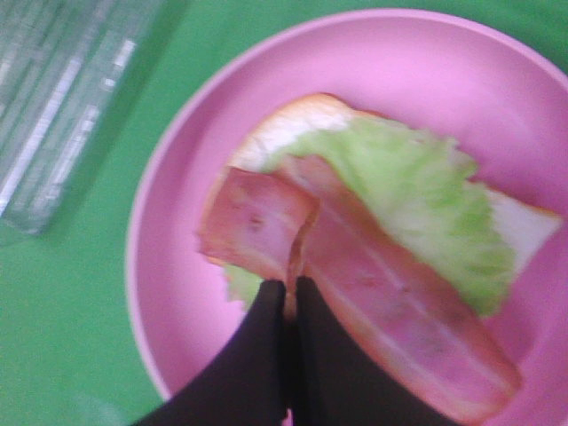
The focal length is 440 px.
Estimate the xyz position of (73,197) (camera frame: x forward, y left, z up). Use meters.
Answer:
(0.252, 0.119, 0.000)

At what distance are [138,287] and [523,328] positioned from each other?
171 mm

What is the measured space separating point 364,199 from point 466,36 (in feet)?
0.26

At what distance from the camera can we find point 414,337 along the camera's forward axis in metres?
0.18

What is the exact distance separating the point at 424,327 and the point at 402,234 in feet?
0.13

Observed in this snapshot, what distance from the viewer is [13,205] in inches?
9.67

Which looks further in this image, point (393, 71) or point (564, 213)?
point (393, 71)

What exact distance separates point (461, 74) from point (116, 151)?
180 mm

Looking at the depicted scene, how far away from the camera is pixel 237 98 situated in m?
0.21

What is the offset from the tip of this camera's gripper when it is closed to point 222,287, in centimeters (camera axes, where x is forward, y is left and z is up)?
(10.3, 3.1, -1.4)

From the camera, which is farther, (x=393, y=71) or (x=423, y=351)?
(x=393, y=71)

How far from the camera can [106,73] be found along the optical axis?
0.815 feet

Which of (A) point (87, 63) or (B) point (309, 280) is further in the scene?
(A) point (87, 63)

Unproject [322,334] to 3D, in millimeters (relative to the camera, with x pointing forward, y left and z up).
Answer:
(88, -8, -27)

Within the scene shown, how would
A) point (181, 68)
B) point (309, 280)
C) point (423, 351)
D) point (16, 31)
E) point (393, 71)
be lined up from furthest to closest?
point (16, 31), point (181, 68), point (393, 71), point (423, 351), point (309, 280)

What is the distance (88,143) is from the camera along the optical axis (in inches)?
9.85

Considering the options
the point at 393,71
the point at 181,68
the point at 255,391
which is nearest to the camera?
the point at 255,391

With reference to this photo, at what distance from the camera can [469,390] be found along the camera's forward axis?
0.574 feet

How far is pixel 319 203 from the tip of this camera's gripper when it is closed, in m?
0.07

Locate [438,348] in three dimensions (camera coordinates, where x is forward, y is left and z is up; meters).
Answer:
(0.177, -0.061, -0.060)

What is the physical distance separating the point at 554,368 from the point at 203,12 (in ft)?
0.77

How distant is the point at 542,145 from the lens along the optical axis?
0.624 feet

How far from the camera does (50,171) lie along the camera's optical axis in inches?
9.82

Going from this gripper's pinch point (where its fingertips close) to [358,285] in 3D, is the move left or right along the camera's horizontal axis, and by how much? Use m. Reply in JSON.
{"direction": "right", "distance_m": 0.031}

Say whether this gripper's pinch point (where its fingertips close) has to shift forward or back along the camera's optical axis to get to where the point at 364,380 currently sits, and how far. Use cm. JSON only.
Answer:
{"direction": "back", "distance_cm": 4.8}

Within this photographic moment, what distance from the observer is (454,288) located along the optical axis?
0.18 m

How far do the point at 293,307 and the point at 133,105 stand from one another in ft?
0.60
